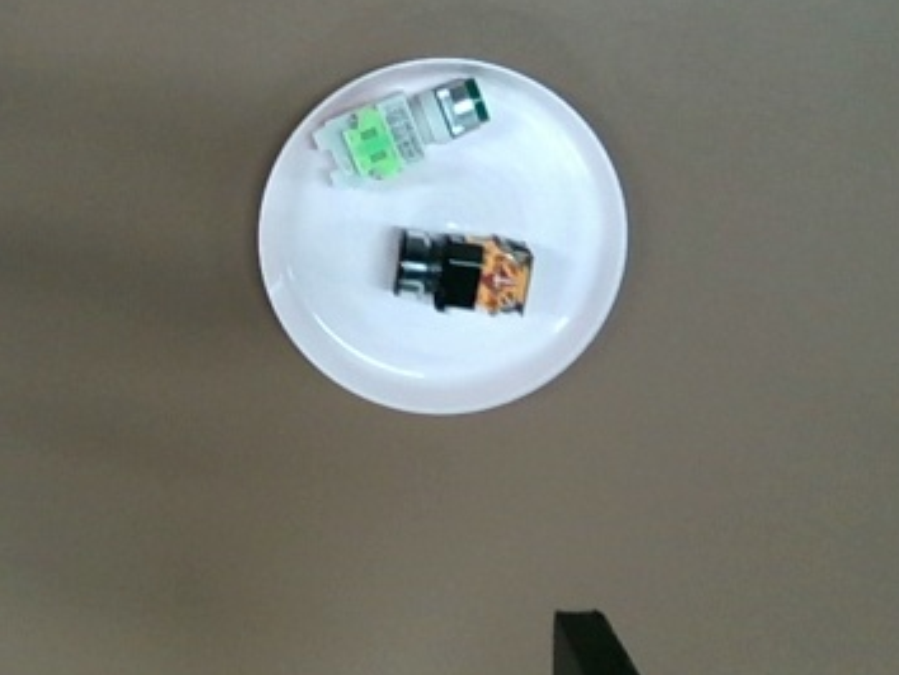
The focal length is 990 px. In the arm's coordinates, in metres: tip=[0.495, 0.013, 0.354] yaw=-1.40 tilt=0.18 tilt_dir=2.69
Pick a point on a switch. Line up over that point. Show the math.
Switch: pixel (468, 275)
Spot straight below the gripper: (373, 210)
Offset right in the image ≈ 0.048 m
Offset up in the image ≈ -0.028 m
Image right, in the arm's axes = (cos(yaw), sin(yaw)) = (cos(-1.40), sin(-1.40)) = (0.170, -0.985)
Image up, in the arm's axes = (-sin(yaw), cos(yaw)) = (0.985, 0.170)
Move = offset right · image right + offset up · image up = 0.048 · (0.170, -0.985) + (-0.028) · (0.985, 0.170) = (-0.019, -0.052) m
Target = tip + move = (0.495, 0.013) + (-0.019, -0.052) = (0.476, -0.039) m
Distance to move = √((-0.019)² + (-0.052)²) = 0.055 m
Lined up already (within 0.02 m)? 0.055 ≥ 0.02, so no
